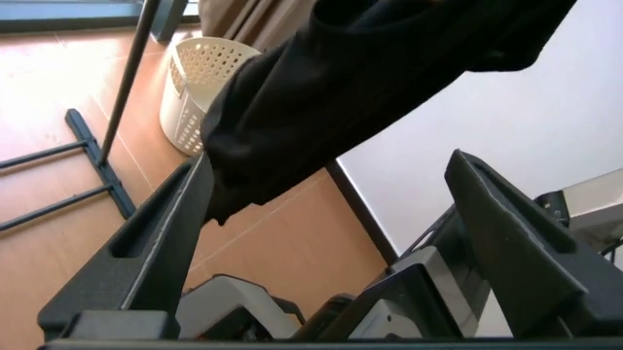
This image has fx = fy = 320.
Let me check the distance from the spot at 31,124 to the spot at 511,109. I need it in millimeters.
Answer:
approx 1573 mm
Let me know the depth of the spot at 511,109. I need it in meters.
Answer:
Estimated at 1.095 m.
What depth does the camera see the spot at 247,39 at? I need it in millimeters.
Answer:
Roughly 1453 mm from the viewpoint.
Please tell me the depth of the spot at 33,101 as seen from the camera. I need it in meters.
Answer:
1.007 m or so.
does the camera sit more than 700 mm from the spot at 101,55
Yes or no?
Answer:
yes
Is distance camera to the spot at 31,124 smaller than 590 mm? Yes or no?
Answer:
no
